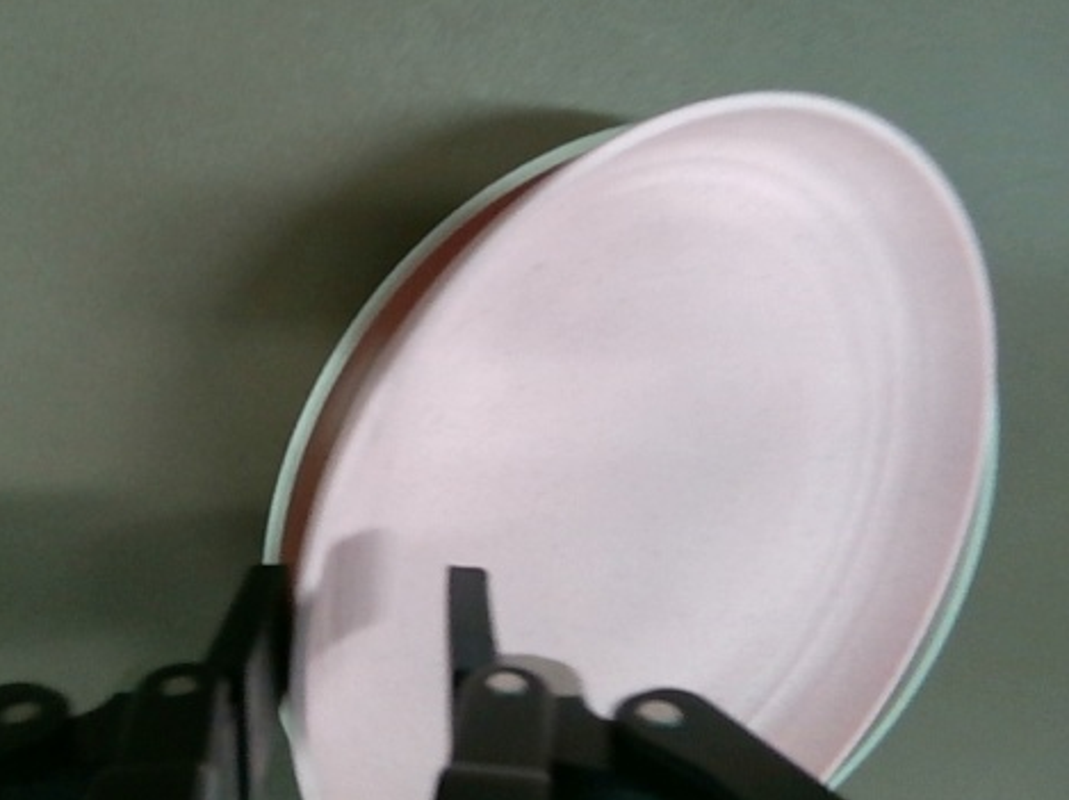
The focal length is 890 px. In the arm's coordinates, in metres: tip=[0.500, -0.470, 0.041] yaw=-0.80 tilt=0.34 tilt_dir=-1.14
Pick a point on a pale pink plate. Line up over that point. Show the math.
Pale pink plate: pixel (675, 388)
Going straight down, the gripper lands at: (340, 601)
Error right in the image ~ 0.082 m
Error up in the image ~ 0.036 m
Image right, in the arm's axes = (cos(yaw), sin(yaw)) = (cos(-0.80), sin(-0.80)) = (0.697, -0.717)
Image up, in the arm's axes = (-sin(yaw), cos(yaw)) = (0.717, 0.697)
Move = error right * image right + error up * image up = 0.082 * (0.697, -0.717) + 0.036 * (0.717, 0.697) = (0.083, -0.034) m
New position = tip + move = (0.500, -0.470) + (0.083, -0.034) = (0.583, -0.504) m
Length of the move = sqrt(0.083**2 + (-0.034)**2) = 0.090 m
Already lined up (within 0.02 m)? 0.090 >= 0.02, so no
